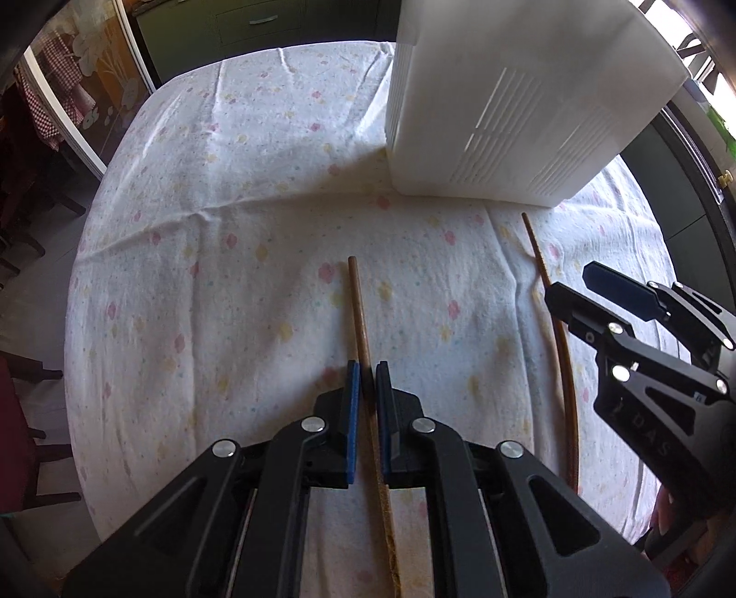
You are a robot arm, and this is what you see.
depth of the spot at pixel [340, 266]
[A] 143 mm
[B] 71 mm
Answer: A
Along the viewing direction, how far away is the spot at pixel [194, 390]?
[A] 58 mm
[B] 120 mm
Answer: B
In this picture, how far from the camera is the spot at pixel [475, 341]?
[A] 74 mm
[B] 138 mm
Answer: B
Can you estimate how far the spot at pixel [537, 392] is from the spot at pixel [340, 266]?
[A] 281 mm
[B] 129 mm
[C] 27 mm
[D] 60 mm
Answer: B
